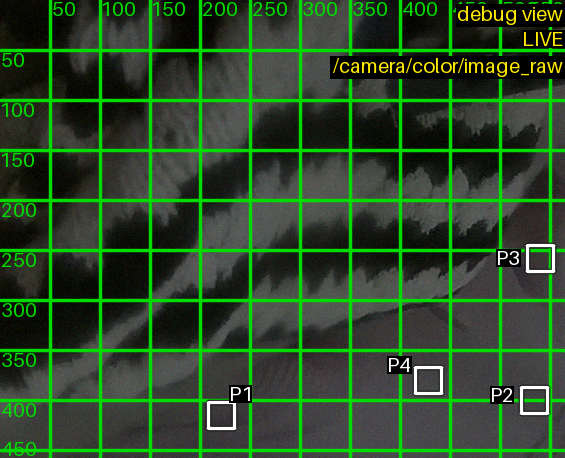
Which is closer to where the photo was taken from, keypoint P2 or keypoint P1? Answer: keypoint P1
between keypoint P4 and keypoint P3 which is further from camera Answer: keypoint P3
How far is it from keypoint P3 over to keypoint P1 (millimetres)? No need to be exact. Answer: about 558 millimeters
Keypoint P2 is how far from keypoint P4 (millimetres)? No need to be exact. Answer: about 111 millimeters
